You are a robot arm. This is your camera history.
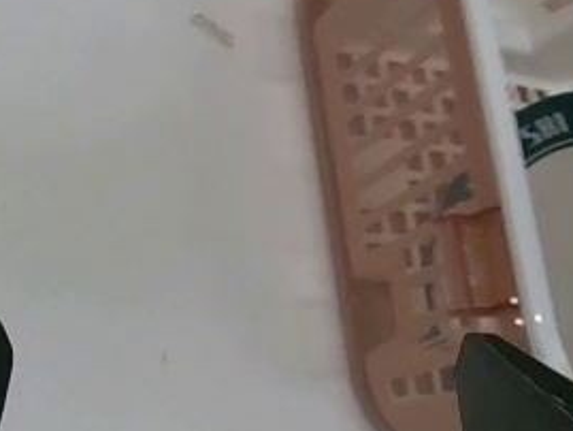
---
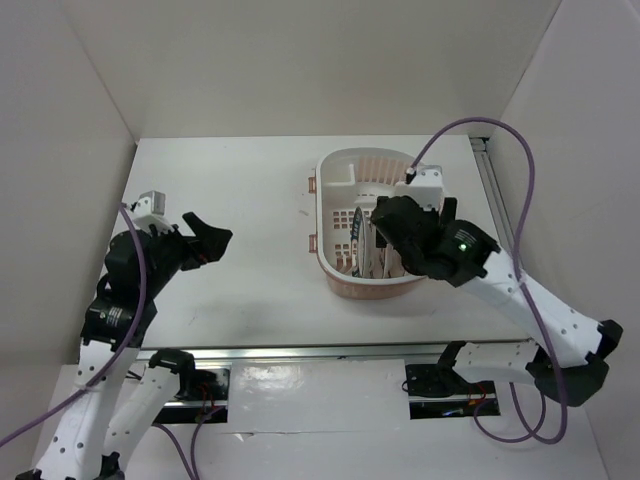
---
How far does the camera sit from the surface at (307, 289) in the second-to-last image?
Roughly 494 millimetres.
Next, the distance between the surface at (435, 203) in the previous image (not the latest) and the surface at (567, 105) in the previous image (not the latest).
Roughly 106 millimetres.
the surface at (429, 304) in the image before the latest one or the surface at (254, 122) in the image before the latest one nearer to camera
The surface at (429, 304) in the image before the latest one.
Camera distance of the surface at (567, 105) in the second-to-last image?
Roughly 457 millimetres.
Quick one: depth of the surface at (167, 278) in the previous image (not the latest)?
Roughly 443 millimetres.
